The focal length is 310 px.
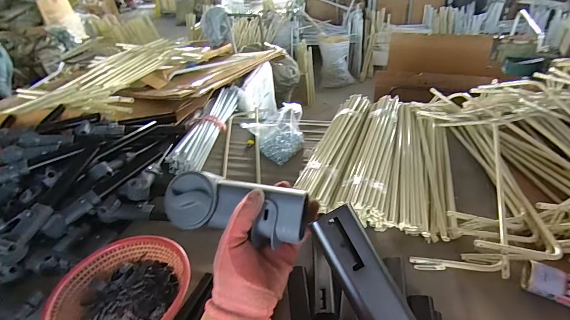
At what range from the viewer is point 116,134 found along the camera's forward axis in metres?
1.18

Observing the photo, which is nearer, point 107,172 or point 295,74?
point 107,172

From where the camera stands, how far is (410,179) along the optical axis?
0.96 m

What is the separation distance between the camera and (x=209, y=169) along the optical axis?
3.968ft

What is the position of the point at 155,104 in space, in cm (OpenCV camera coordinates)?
(-63.3, -27.2, 152.1)

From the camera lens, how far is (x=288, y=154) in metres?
1.20

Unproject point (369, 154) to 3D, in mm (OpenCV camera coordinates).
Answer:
(285, -19, 1050)

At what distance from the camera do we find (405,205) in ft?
2.89

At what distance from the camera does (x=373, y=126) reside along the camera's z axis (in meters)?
1.17

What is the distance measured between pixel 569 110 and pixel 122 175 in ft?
4.91

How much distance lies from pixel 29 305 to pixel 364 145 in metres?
1.02

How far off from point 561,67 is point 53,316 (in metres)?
1.70

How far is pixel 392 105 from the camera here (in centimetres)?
126.3

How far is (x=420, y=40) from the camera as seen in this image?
7.736ft

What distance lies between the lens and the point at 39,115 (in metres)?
1.27

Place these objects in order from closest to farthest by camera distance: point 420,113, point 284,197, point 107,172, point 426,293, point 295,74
1. point 284,197
2. point 426,293
3. point 107,172
4. point 420,113
5. point 295,74

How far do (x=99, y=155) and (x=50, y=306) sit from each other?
0.52 meters

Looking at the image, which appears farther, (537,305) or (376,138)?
(376,138)

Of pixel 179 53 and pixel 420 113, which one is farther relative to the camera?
pixel 179 53

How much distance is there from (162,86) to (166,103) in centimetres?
18.4

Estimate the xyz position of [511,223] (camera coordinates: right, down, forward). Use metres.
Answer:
(0.588, 0.165, 0.809)

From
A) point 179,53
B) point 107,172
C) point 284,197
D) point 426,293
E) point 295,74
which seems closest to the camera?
point 284,197

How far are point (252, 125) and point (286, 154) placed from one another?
239mm
